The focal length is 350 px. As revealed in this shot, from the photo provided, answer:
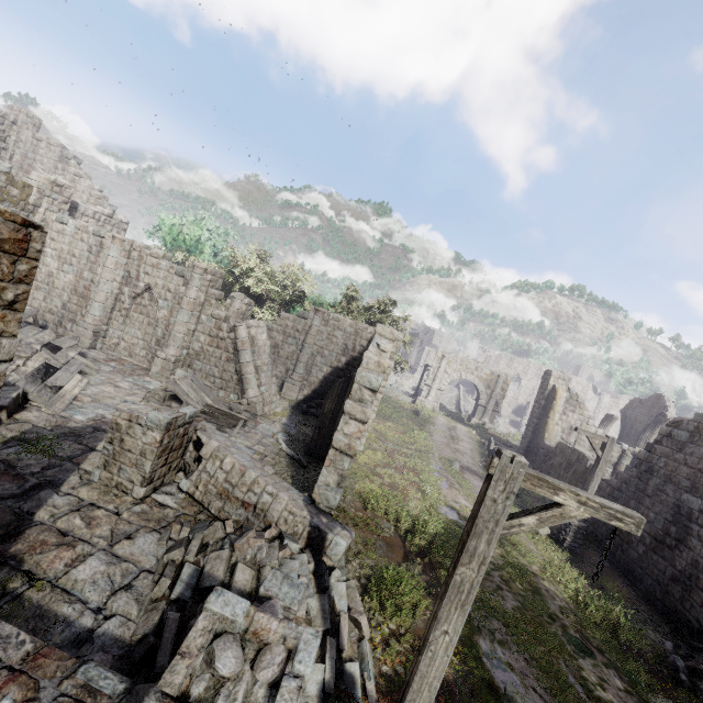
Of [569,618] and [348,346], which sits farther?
[348,346]

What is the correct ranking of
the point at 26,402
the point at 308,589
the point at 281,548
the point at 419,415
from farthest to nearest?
the point at 419,415
the point at 26,402
the point at 281,548
the point at 308,589

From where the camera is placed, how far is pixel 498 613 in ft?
28.3

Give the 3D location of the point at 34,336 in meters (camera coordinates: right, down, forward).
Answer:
(-12.32, -0.58, 13.66)

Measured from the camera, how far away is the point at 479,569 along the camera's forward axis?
152 inches

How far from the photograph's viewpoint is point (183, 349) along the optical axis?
17.9 metres

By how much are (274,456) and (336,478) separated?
14.2 feet

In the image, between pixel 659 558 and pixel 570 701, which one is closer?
pixel 570 701

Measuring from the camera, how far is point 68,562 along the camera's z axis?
6.15 metres

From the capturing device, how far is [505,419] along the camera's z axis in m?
58.8

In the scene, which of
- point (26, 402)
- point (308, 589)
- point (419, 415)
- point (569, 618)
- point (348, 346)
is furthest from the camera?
point (419, 415)

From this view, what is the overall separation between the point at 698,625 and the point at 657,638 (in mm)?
1571

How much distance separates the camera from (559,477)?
66.0ft

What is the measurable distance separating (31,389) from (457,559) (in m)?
13.3

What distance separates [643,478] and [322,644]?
588 inches

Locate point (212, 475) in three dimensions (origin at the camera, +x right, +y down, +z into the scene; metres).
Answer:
(-3.49, 3.10, 8.83)

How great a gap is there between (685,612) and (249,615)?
47.5 feet

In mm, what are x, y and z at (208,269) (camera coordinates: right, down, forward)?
(-7207, -4114, 17672)

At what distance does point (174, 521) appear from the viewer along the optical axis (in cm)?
805

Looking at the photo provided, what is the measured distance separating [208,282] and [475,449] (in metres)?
20.0

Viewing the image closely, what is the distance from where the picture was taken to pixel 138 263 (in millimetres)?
18344

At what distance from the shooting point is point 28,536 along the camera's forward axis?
20.9ft
